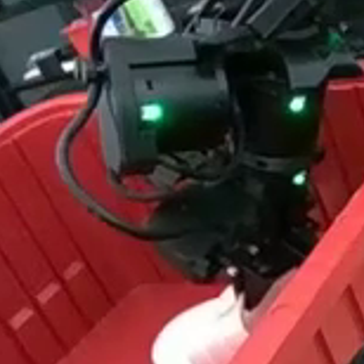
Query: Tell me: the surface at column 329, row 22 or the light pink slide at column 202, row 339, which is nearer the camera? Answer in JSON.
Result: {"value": "surface at column 329, row 22"}
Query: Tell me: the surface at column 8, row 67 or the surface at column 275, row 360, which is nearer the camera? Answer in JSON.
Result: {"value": "surface at column 275, row 360"}
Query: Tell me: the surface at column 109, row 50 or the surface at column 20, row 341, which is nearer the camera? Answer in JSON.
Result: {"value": "surface at column 109, row 50"}
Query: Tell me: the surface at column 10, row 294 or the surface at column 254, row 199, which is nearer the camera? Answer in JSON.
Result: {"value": "surface at column 254, row 199"}
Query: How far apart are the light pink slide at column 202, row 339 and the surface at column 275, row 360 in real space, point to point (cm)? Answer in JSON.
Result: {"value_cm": 31.8}
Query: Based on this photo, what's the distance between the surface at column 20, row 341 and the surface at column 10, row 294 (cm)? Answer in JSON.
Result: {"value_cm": 4.3}
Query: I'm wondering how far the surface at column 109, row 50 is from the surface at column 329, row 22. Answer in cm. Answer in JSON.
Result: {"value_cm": 13.1}
